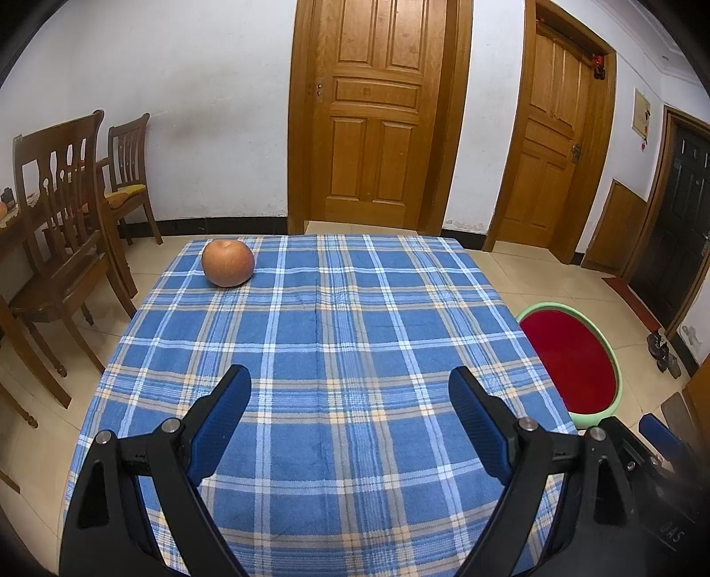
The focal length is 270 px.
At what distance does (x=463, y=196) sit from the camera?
153.8cm

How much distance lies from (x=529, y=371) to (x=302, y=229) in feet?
5.410

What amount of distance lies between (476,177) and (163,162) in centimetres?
199.6

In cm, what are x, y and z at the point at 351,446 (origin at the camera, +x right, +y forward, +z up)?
(0.0, 20.7, -13.0)

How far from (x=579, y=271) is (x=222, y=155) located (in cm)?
286.9

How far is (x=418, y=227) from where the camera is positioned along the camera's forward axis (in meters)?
1.880

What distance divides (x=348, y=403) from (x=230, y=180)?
1.628 m

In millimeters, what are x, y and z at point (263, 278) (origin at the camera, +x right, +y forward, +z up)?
(-129, 386, 22)

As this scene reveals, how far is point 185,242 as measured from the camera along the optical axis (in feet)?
5.245

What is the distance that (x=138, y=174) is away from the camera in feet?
4.019

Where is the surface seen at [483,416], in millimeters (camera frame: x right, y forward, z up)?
(43, 76, -40)

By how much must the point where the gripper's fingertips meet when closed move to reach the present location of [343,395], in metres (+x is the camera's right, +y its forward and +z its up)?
(-0.008, 0.118, -0.063)

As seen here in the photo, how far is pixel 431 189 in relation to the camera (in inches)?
63.19

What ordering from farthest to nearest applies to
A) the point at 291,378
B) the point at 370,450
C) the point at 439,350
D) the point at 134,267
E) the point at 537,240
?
the point at 537,240, the point at 134,267, the point at 439,350, the point at 291,378, the point at 370,450

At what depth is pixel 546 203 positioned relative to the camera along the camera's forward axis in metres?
1.741

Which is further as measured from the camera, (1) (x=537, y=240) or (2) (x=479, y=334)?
(1) (x=537, y=240)

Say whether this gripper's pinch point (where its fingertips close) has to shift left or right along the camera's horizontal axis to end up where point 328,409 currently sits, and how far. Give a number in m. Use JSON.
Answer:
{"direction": "left", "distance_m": 0.021}

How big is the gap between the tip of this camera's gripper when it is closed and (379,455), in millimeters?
126

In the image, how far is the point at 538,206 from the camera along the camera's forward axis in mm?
1767

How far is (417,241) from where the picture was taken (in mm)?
508

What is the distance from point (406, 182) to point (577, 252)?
1.655m

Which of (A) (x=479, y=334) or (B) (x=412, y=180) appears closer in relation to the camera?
(A) (x=479, y=334)

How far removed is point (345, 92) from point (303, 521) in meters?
1.850

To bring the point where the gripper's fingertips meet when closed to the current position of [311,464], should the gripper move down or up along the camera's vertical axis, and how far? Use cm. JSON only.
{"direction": "down", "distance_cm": 10.5}

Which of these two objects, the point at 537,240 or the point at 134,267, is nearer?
the point at 134,267

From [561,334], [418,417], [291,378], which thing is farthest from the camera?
[561,334]

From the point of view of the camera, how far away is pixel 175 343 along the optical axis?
0.901ft
